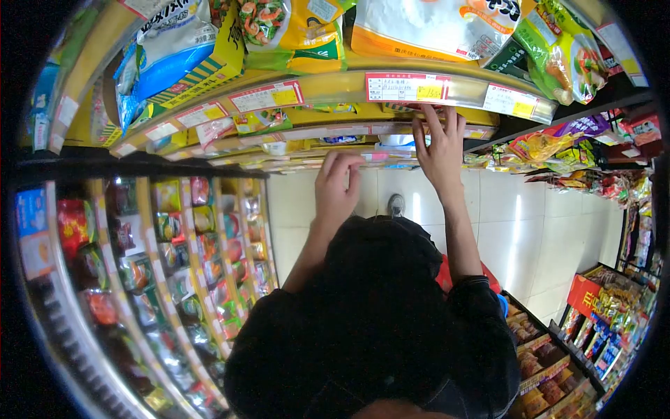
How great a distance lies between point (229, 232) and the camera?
1.045 metres

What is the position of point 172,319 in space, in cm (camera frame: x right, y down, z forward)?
(-62.3, 42.0, 51.6)

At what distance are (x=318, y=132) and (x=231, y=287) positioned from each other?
958mm

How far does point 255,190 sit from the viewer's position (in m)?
1.388

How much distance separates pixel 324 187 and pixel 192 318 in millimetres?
896

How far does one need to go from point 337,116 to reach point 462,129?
0.775 feet

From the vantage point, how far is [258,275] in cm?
133.2

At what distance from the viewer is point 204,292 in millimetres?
760

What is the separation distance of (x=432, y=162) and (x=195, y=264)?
943mm

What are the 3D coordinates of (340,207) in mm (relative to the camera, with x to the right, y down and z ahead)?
(-2, 3, 363)

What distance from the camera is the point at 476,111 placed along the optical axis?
354 millimetres

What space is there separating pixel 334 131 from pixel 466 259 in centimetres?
36.8

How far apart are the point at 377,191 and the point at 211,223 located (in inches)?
41.92

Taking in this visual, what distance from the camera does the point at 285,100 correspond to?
23.1cm

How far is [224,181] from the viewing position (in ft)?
3.470

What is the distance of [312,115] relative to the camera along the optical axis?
41.0cm

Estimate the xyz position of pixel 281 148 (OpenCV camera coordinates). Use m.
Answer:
(-0.171, -0.161, 0.575)

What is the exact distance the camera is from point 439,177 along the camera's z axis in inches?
13.11
